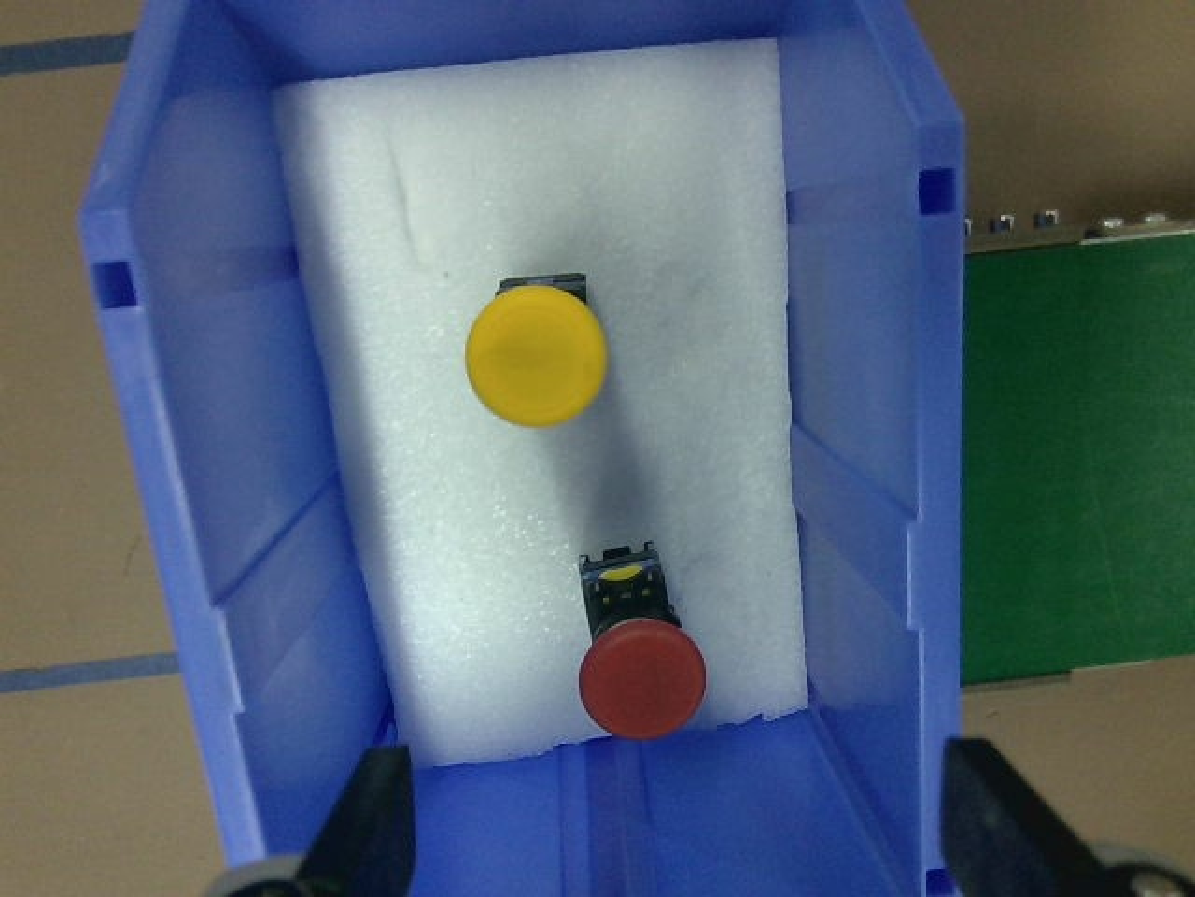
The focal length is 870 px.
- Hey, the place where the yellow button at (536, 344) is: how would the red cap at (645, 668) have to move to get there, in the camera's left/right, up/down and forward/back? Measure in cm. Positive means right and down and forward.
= -3.0, -9.3, -2.4
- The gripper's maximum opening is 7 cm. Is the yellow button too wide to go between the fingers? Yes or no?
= No.
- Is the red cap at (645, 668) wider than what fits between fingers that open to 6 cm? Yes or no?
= No.
